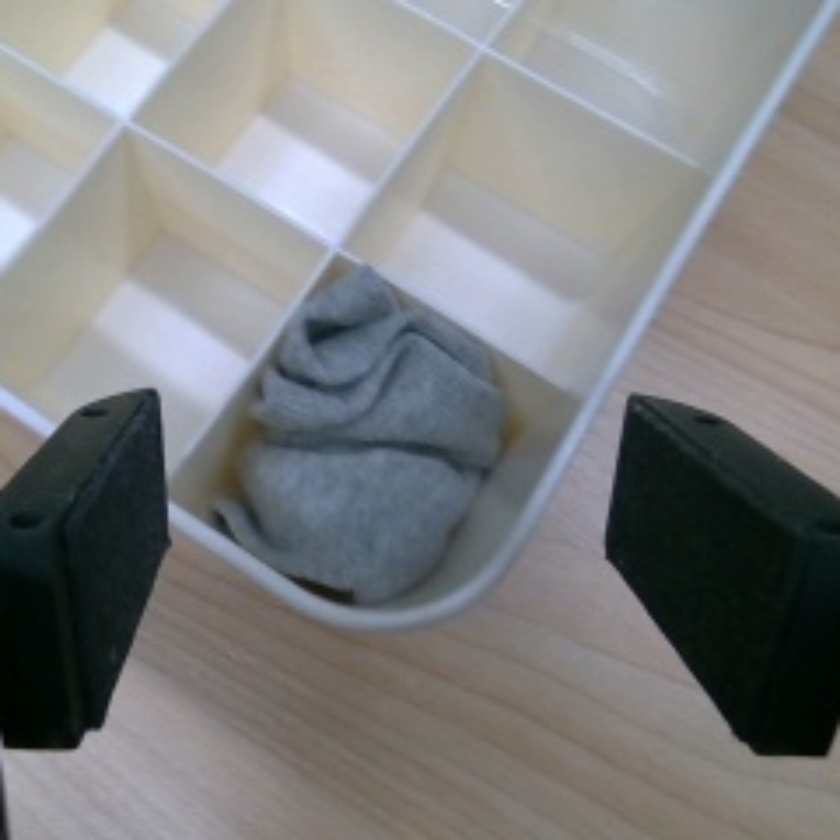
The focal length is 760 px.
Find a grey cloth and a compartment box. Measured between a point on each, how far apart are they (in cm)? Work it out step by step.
Grey cloth: at (376, 411), depth ≈ 16.9 cm
Compartment box: at (64, 152), depth ≈ 21.5 cm
Gap in the image plane ≈ 11.3 cm
Depth gap = 21.5 - 16.9 = 4.6 cm
Distance = √(gap in the image plane² + depth gap²) = √(11.3² + 4.6²) = 12.2 cm
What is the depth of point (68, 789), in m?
0.182
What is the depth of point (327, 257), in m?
0.167
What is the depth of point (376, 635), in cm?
19.1
